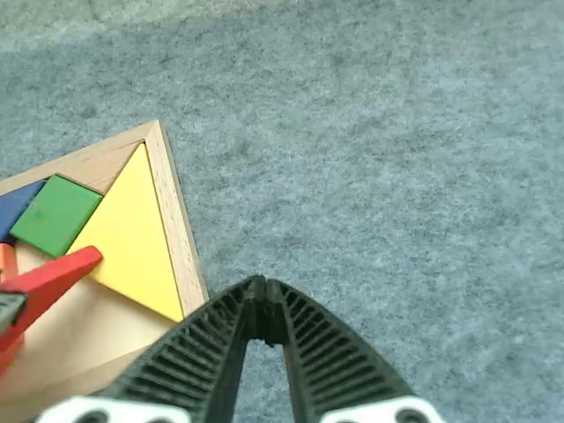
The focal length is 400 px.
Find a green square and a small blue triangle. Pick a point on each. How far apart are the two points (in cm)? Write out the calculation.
Green square: at (63, 206), depth ≈ 19.0 cm
Small blue triangle: at (14, 202), depth ≈ 19.7 cm
Gap across the image ≈ 2.9 cm
Depth gap = 19.7 - 19.0 = 0.7 cm
Distance = √(gap across the image² + depth gap²) = √(2.9² + 0.7²) = 3.0 cm
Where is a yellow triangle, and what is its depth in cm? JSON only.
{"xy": [124, 228], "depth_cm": 18.0}
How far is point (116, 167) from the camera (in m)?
0.195
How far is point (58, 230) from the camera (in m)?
0.185
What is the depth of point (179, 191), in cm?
19.2
